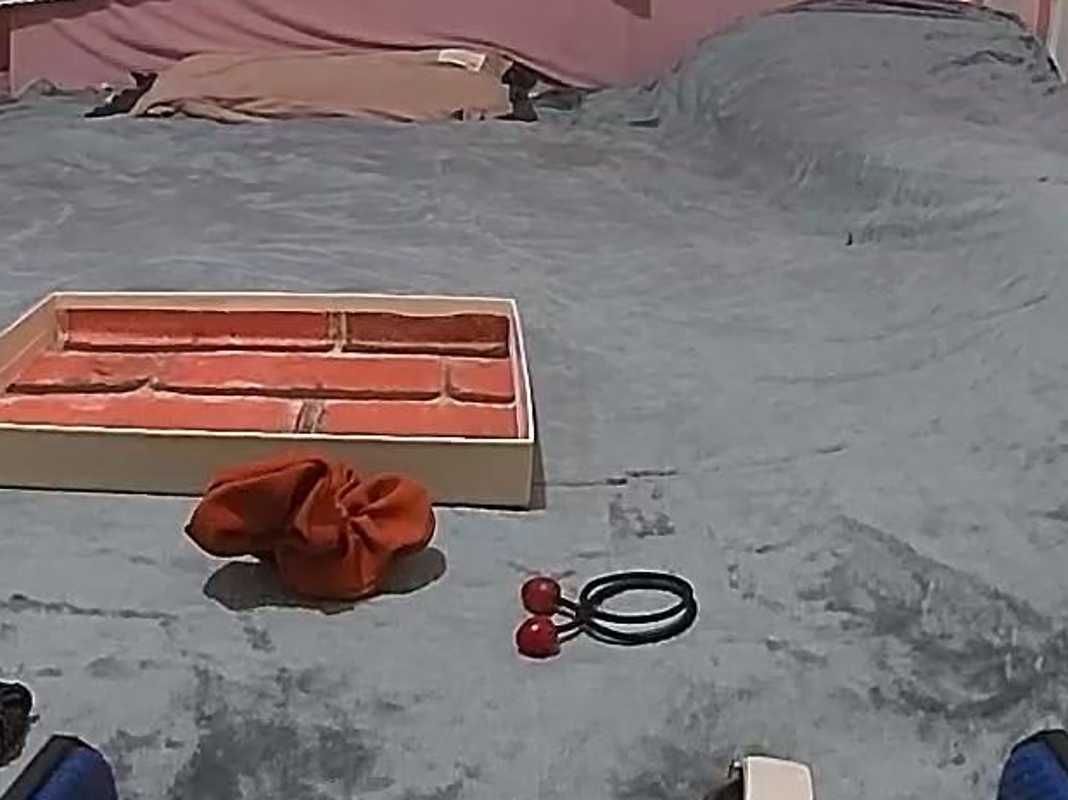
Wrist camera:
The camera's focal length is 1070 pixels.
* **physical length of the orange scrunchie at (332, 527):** 4in
